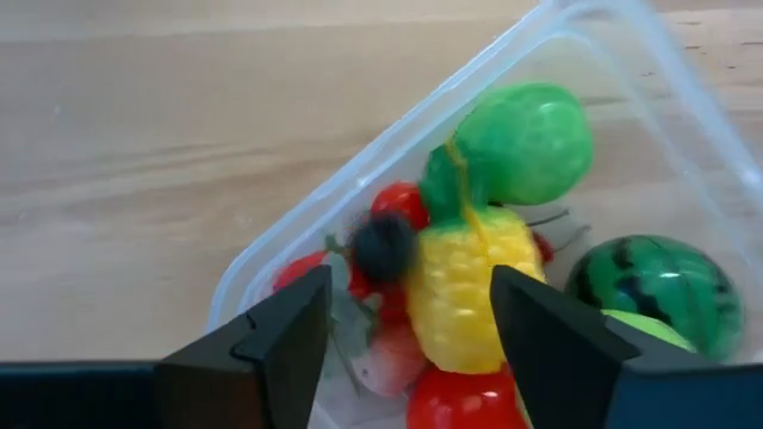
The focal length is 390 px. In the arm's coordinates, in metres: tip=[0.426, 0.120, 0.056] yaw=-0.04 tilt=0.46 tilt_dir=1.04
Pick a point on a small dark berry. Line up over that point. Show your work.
Small dark berry: pixel (382, 243)
Spot straight below the gripper: (406, 279)
Offset right in the image ≈ -0.007 m
Offset up in the image ≈ 0.012 m
Image right, in the arm's axes = (cos(yaw), sin(yaw)) = (cos(-0.04), sin(-0.04)) = (0.999, -0.040)
Image up, in the arm's axes = (-sin(yaw), cos(yaw)) = (0.040, 0.999)
Move = offset right * image right + offset up * image up = -0.007 * (0.999, -0.040) + 0.012 * (0.040, 0.999) = (-0.007, 0.012) m
Target = tip + move = (0.426, 0.120) + (-0.007, 0.012) = (0.419, 0.132) m
Distance to move = sqrt((-0.007)^2 + 0.012^2) = 0.014 m
Lined up before the move (within 0.02 m)? 0.014 < 0.02, so yes
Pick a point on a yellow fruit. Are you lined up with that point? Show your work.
Yellow fruit: pixel (469, 286)
Spot straight below the gripper: (406, 279)
Offset right in the image ≈ 0.018 m
Offset up in the image ≈ -0.001 m
Image right, in the arm's axes = (cos(yaw), sin(yaw)) = (cos(-0.04), sin(-0.04)) = (0.999, -0.040)
Image up, in the arm's axes = (-sin(yaw), cos(yaw)) = (0.040, 0.999)
Move = offset right * image right + offset up * image up = 0.018 * (0.999, -0.040) + (-0.001) * (0.040, 0.999) = (0.018, -0.002) m
Target = tip + move = (0.426, 0.120) + (0.018, -0.002) = (0.444, 0.118) m
Distance to move = sqrt(0.018^2 + (-0.002)^2) = 0.018 m
Lined up (within 0.02 m)? 0.018 < 0.02, so yes
